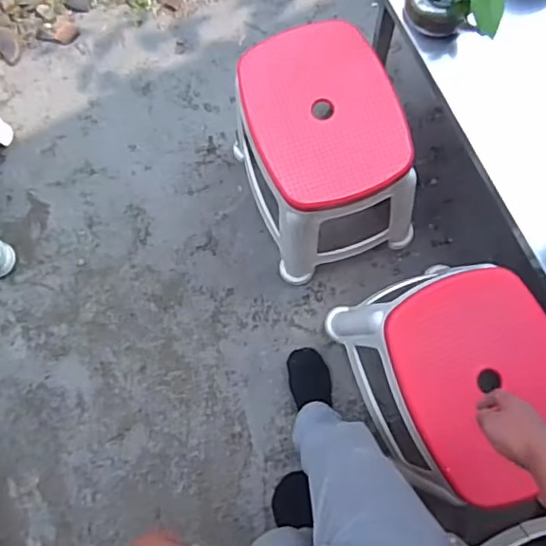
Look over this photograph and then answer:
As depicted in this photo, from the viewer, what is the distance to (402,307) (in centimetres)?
91.8

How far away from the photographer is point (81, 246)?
4.485 feet

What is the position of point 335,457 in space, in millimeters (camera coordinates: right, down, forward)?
(90, 256, 854)

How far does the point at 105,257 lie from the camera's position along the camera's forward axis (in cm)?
136.4

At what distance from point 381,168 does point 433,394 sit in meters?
0.36

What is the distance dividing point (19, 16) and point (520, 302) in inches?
54.32

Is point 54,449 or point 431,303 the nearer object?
point 431,303

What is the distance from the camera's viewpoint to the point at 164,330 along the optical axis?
1.35 meters

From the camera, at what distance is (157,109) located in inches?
55.50

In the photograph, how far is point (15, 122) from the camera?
141.9cm

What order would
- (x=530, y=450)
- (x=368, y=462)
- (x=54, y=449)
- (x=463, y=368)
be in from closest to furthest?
(x=530, y=450), (x=368, y=462), (x=463, y=368), (x=54, y=449)

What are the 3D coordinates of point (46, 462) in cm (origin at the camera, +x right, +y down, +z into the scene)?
(-48.6, 39.8, 130.1)

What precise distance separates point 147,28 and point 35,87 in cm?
32.3

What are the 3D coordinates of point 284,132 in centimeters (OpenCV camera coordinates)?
(2.0, -24.3, 95.9)

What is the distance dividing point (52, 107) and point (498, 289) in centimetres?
113.5

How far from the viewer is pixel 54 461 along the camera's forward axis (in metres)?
1.30

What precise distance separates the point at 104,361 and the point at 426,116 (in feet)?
3.13

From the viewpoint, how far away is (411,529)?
0.66 m

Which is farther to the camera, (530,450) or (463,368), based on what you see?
(463,368)

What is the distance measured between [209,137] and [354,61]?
1.763 feet

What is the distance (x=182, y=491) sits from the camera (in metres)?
1.29

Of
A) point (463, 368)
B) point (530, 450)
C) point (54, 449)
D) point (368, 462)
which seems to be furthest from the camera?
point (54, 449)
